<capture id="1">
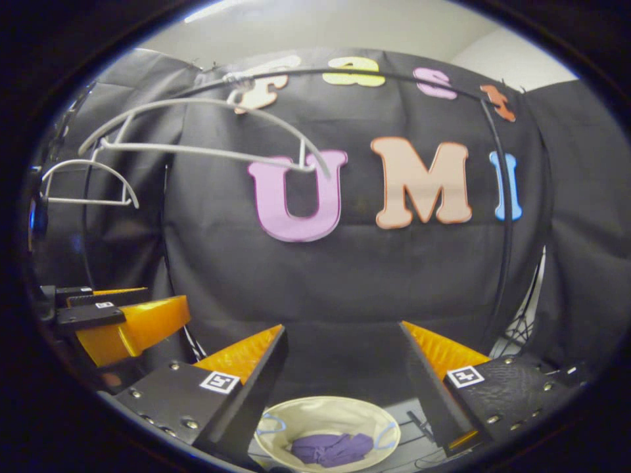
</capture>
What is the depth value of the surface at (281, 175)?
around 63.4 cm
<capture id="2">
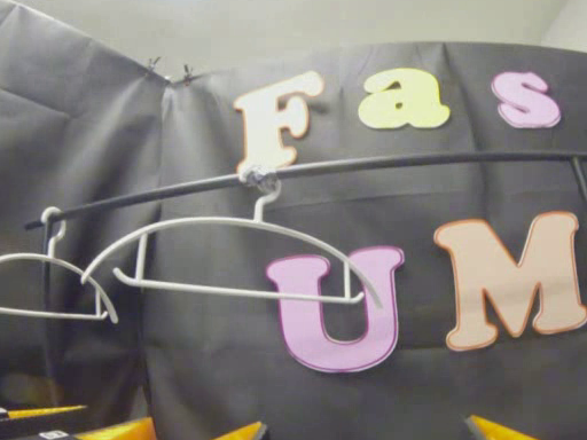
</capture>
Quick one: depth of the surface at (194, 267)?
around 86.2 cm
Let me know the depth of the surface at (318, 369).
around 75.5 cm
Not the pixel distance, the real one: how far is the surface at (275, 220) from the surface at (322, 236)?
around 12.8 cm
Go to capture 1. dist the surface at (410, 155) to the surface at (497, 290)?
around 48.5 cm
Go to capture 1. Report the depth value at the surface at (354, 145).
around 57.9 cm
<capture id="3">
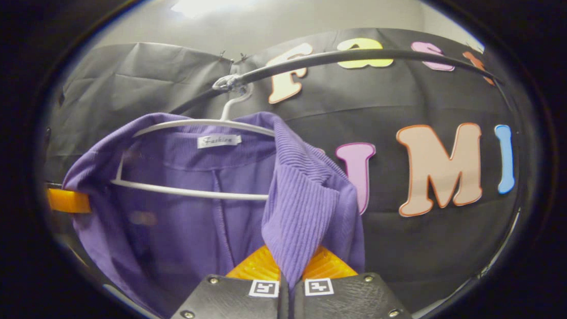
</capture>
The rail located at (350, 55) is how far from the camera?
around 14.6 cm
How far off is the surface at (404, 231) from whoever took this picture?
around 37.2 cm
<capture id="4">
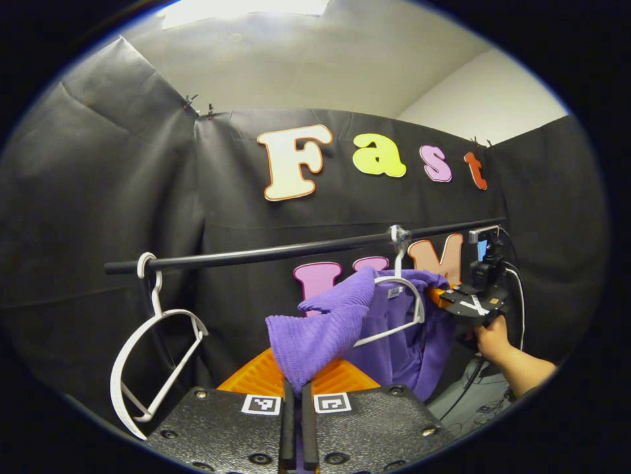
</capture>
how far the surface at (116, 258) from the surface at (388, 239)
around 45.0 cm
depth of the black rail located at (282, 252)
around 23.3 cm
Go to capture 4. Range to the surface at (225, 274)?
around 56.5 cm
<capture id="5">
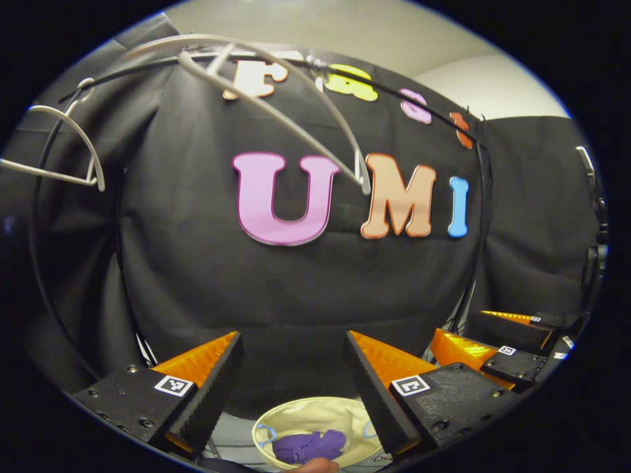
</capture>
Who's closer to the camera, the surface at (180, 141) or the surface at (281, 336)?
the surface at (180, 141)
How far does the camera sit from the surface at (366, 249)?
around 64.4 cm
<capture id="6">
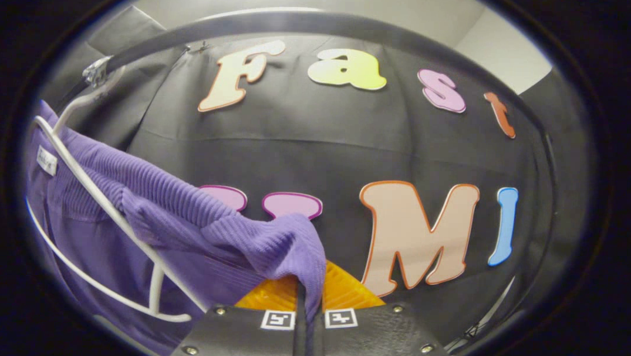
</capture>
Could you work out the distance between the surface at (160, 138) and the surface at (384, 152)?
around 60.7 cm
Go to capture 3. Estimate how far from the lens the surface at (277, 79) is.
around 67.3 cm
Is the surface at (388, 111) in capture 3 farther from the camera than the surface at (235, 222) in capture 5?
no
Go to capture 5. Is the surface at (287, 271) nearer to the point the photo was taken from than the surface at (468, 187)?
yes
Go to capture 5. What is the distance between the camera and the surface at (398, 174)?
around 61.2 cm
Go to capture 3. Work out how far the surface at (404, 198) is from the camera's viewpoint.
around 38.3 cm
